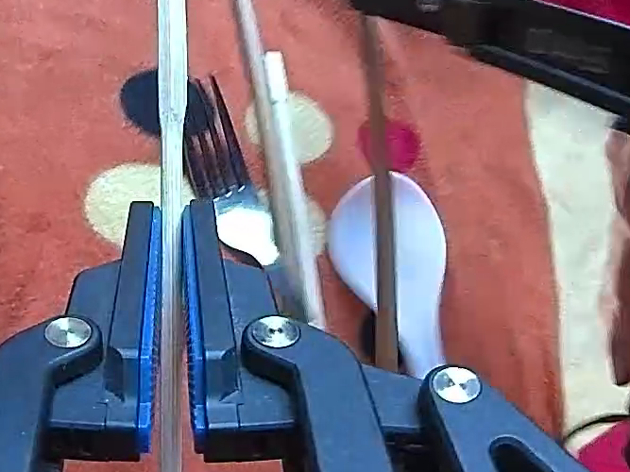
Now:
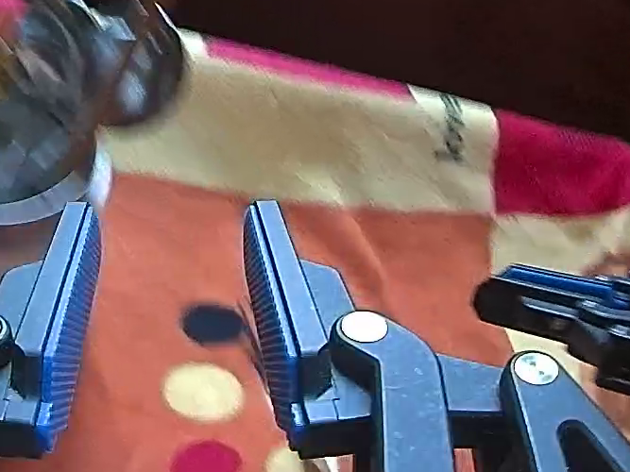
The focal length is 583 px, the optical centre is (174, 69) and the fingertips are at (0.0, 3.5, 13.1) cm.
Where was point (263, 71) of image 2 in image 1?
out of view
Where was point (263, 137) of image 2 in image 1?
out of view
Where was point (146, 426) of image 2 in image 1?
[58, 242]
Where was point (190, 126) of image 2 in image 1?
out of view
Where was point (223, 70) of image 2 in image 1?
out of view
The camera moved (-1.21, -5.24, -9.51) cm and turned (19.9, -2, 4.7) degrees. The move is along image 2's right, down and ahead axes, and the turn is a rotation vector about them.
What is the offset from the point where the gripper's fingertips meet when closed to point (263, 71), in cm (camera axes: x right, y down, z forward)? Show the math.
Same point in image 1: out of view, so can't triangulate
Depth by eye ≈ 38.1 cm
Right of the camera = (x − centre x) × depth / focal length = (263 − 174) × 38.1 / 583 = 5.8 cm
Down from the camera = (y − centre y) × depth / focal length = (71 − 69) × 38.1 / 583 = 0.1 cm
From the fingertips = (right, down, depth) − fingertips = (5.8, 0.1, 38.1) − (0.0, 3.5, 13.1) = (5.8, -3.4, 25.0) cm
Would closing now pinch that exact spot? no
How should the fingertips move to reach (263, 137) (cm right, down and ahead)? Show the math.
Same point in image 1: out of view, so can't triangulate
Depth by eye ≈ 36.9 cm
Right of the camera ≈ 5.8 cm
Down from the camera ≈ 4.4 cm
From the fingertips = (right, down, depth) − fingertips = (5.8, 4.4, 36.9) − (0.0, 3.5, 13.1) = (5.8, 0.9, 23.8) cm
Would closing now pinch that exact spot? no
